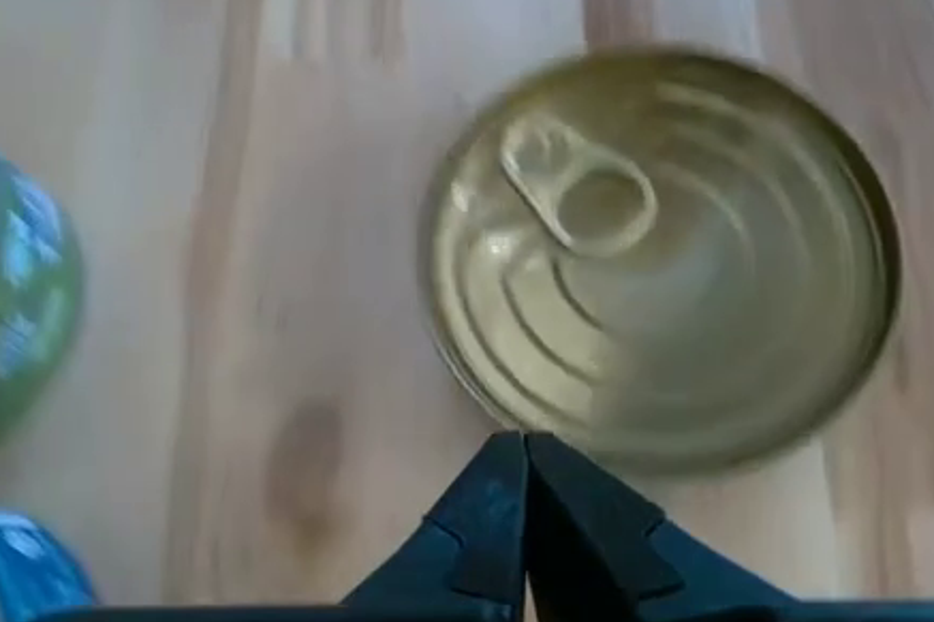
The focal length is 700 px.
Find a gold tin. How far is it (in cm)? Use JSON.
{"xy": [661, 257], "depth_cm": 15.9}
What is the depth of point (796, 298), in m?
0.153
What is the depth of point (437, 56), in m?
0.182
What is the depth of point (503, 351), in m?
0.156
